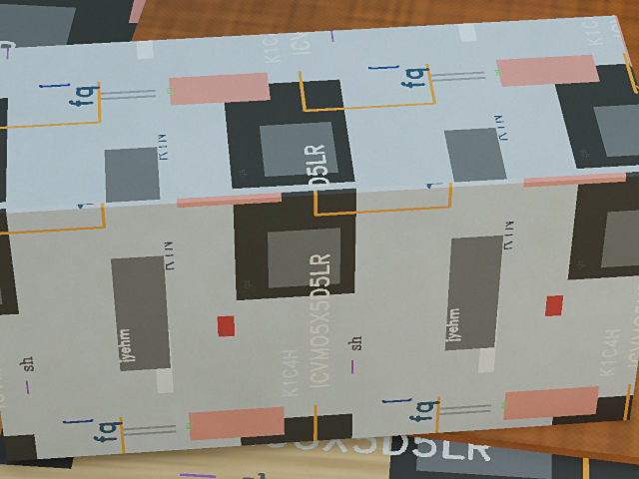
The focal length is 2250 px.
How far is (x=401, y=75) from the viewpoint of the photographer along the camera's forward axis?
581 mm

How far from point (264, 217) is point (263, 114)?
0.03 metres

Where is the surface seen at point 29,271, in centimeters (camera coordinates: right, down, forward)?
(-7.2, 0.8, 55.8)

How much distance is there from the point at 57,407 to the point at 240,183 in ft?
0.28

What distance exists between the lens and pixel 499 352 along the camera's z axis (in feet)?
1.95

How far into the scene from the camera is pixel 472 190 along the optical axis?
0.55 m

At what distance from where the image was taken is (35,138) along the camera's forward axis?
563 millimetres

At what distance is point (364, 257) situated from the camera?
56.5 cm

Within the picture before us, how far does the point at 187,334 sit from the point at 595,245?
0.350ft

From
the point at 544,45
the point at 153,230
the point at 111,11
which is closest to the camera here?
the point at 153,230

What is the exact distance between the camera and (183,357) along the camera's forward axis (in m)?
0.58

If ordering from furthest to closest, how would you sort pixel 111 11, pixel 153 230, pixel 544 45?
pixel 111 11, pixel 544 45, pixel 153 230

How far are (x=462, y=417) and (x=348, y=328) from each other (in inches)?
1.92

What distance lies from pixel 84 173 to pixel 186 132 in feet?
0.10

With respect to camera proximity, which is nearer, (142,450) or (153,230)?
(153,230)

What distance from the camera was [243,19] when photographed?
2.453 feet

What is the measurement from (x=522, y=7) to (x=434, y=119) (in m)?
0.19

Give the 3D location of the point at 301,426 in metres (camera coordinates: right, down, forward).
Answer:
(-0.005, 0.050, 0.606)

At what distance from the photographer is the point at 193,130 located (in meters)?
0.56

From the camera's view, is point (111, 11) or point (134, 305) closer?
point (134, 305)

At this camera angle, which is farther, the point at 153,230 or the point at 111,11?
the point at 111,11

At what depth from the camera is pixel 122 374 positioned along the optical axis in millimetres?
586

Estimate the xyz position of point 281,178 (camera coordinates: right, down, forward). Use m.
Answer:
(-0.009, -0.015, 0.552)
